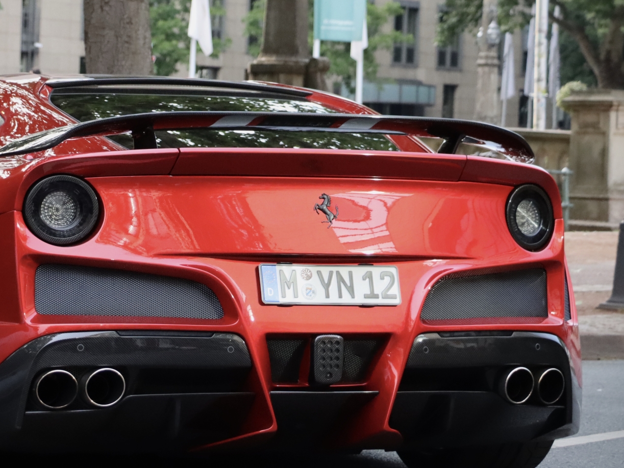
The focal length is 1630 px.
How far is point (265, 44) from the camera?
21532mm

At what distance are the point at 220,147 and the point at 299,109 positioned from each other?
93cm

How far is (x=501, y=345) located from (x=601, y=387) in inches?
168

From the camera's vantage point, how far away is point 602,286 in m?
15.4

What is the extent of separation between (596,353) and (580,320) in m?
1.19

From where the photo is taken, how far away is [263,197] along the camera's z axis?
4601mm

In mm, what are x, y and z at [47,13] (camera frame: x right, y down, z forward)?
(-10526, -8803, 64298)

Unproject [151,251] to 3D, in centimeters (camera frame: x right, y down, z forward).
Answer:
(-44, 5, 446)

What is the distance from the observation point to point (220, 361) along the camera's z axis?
175 inches

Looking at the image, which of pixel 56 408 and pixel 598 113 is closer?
pixel 56 408

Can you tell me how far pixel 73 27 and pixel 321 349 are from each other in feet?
203

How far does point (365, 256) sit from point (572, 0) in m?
43.7

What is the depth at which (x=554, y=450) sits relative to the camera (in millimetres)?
6358

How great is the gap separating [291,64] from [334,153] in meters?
16.5

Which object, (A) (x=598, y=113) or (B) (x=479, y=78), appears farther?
(B) (x=479, y=78)

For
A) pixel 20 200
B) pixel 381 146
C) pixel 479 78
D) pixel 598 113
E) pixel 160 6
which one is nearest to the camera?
pixel 20 200

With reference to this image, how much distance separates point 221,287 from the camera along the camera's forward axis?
4.49m

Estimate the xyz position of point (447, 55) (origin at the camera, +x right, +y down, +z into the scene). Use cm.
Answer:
(660, -873, 8061)

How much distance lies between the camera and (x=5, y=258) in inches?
173

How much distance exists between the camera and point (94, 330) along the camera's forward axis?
173 inches

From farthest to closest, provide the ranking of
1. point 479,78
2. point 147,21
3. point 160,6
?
point 160,6 > point 479,78 > point 147,21

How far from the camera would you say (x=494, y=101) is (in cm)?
4535

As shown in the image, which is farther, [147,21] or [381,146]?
[147,21]
